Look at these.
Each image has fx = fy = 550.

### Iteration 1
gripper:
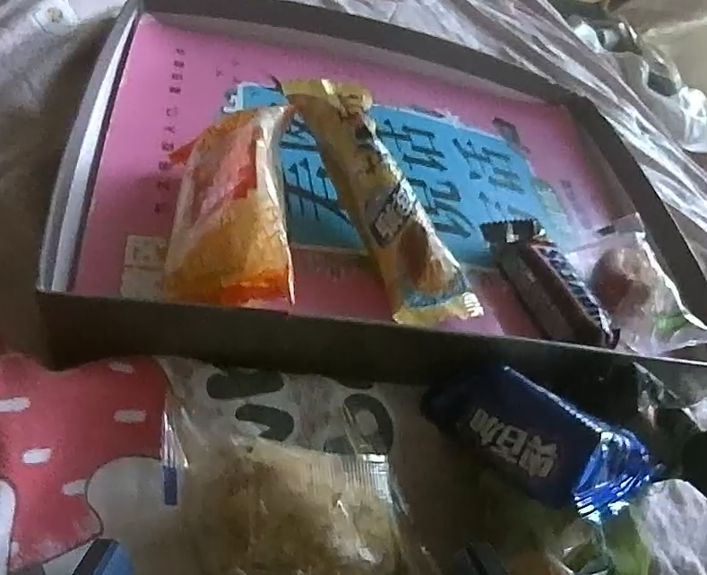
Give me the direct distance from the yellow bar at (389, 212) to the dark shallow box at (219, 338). 0.078 m
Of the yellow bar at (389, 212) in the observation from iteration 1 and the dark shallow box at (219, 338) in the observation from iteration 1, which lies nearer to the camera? The dark shallow box
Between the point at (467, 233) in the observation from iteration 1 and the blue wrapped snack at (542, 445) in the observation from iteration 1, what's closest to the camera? The blue wrapped snack at (542, 445) in the observation from iteration 1

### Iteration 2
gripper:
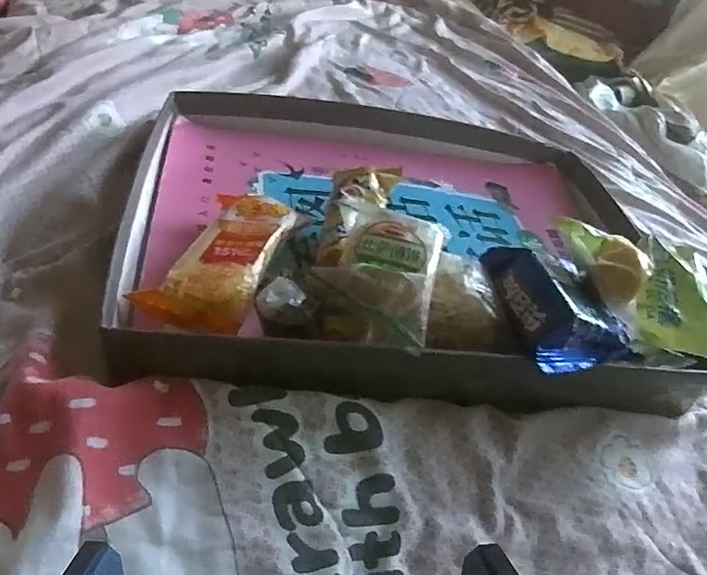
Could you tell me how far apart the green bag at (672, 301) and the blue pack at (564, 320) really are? 0.070 m
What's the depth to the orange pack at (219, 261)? 0.226 m
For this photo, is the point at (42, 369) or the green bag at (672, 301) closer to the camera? The point at (42, 369)
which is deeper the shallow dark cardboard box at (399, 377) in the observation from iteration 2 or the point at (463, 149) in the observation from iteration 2 The point at (463, 149) in the observation from iteration 2
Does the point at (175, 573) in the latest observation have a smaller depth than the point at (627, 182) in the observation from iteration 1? Yep
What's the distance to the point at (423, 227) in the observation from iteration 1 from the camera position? 0.192 m
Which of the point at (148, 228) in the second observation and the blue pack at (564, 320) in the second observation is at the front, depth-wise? The blue pack at (564, 320) in the second observation
